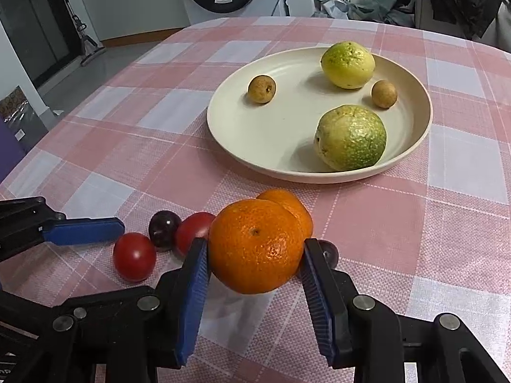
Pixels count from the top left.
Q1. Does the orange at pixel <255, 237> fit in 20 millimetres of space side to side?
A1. No

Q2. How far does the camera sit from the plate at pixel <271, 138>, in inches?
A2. I'd say 9.7 inches.

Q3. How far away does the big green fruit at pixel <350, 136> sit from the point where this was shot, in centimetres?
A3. Depth: 17.2 centimetres.

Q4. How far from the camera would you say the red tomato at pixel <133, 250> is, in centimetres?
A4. 16.5 centimetres, roughly.

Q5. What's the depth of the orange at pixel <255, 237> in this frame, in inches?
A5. I'd estimate 4.2 inches.

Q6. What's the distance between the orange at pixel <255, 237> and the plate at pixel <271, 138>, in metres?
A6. I'd say 0.151 metres.

